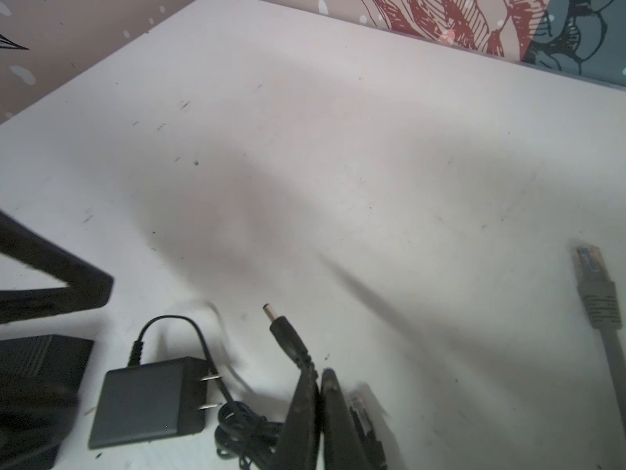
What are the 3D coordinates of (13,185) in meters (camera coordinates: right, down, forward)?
(-0.331, -0.052, 0.298)

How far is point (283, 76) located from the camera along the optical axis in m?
0.30

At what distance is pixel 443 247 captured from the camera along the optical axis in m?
0.17

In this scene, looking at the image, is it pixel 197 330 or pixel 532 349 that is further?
pixel 197 330

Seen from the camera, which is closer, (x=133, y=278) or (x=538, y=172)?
(x=538, y=172)

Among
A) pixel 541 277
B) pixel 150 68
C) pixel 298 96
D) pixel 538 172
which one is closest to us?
pixel 541 277

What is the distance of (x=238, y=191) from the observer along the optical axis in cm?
23.2

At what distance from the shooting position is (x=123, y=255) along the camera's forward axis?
8.77 inches

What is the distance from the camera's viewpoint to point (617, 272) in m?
0.15

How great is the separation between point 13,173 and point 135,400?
1.094ft

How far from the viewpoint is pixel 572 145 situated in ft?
0.63

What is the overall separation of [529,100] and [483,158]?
7.7cm

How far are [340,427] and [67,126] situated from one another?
0.45 meters

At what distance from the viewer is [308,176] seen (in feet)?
0.74

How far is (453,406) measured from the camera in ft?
0.45

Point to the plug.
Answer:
(284,331)

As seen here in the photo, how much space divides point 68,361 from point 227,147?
195 millimetres

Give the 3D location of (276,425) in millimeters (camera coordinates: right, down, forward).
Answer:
(-19, 93, 139)
